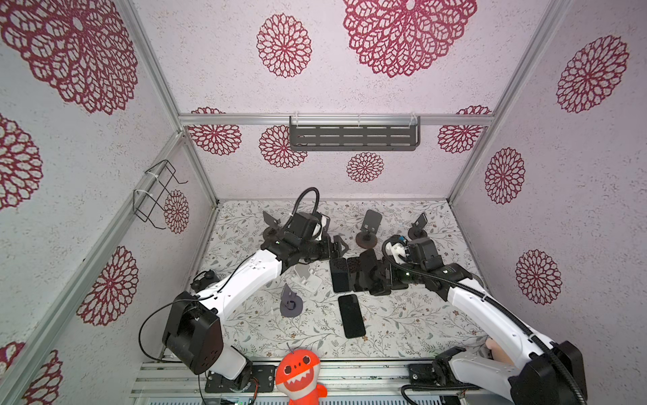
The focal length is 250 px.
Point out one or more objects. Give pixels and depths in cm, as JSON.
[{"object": "black stand", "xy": [422, 220], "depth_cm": 103.5}, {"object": "grey round stand front", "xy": [291, 304], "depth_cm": 84.9}, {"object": "red shark plush toy", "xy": [298, 368], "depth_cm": 69.5}]
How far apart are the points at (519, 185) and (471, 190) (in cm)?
27.9
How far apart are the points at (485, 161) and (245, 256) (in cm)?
107.5
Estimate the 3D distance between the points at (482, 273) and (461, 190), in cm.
40.5
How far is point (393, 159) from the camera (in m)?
1.115
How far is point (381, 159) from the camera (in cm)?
111.9
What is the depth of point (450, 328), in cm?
85.5
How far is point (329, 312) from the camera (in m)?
0.888
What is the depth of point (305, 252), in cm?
67.1
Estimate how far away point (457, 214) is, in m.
1.249
